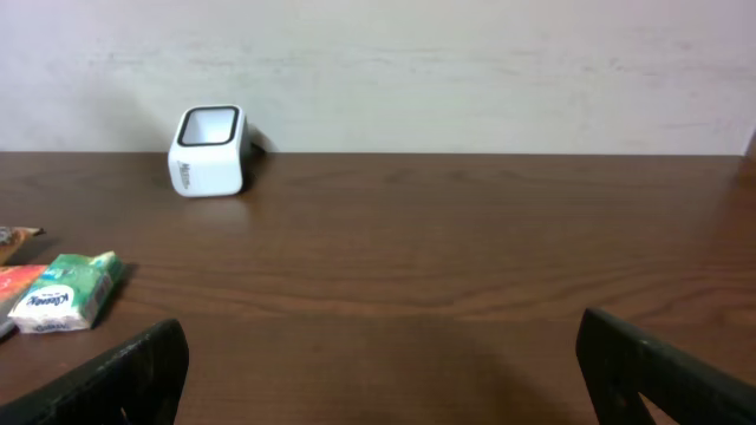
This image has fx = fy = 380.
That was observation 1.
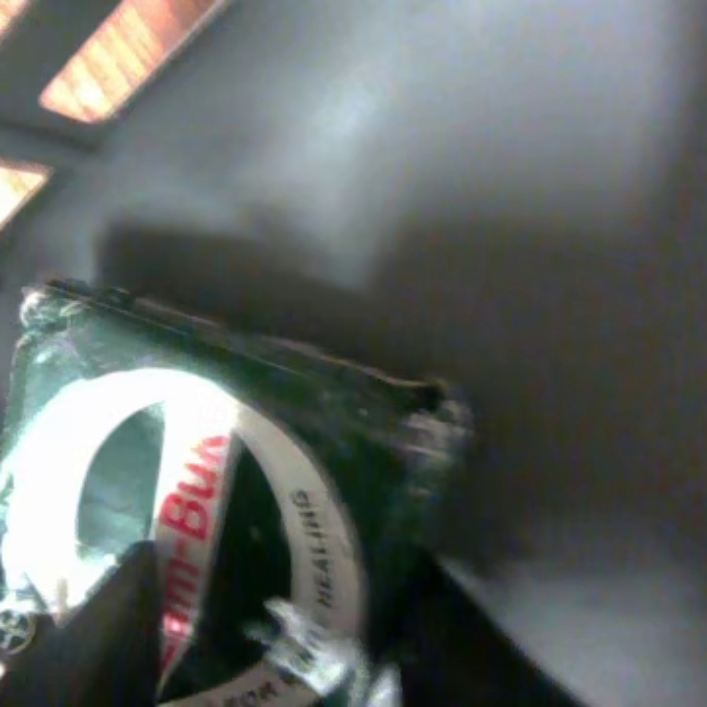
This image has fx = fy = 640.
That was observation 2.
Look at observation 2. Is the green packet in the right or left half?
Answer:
left
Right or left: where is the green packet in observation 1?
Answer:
left
